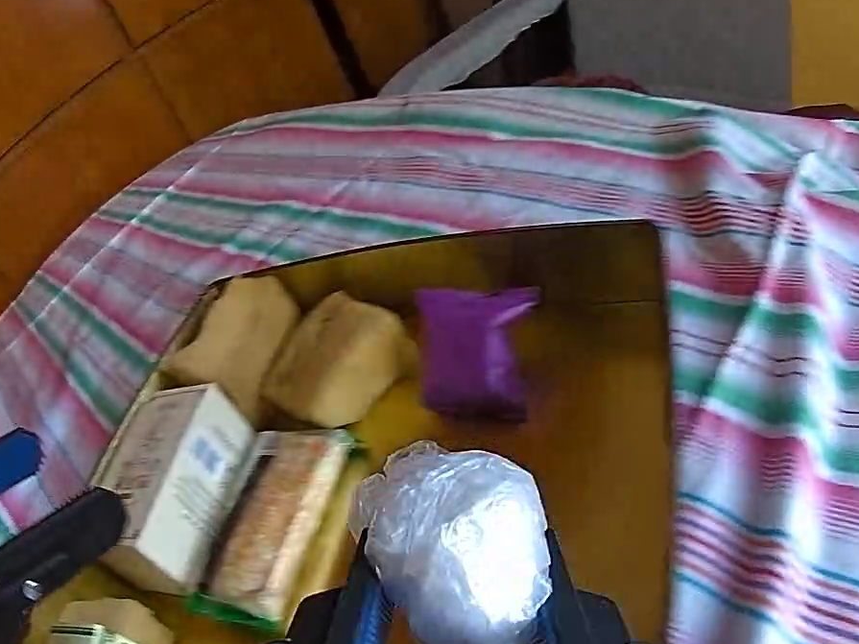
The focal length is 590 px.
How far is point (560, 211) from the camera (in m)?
0.36
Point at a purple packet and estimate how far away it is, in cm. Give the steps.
Pixel: (471, 377)
Edge pixels: (477, 292), (477, 417)
Apparent span = 417 - 292 = 125 px
True span ≈ 5.7 cm
Depth = focal length × true span / apparent span = 590 × 5.7 / 125 = 26.9 cm
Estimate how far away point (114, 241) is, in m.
0.61
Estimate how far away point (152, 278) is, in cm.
50.4
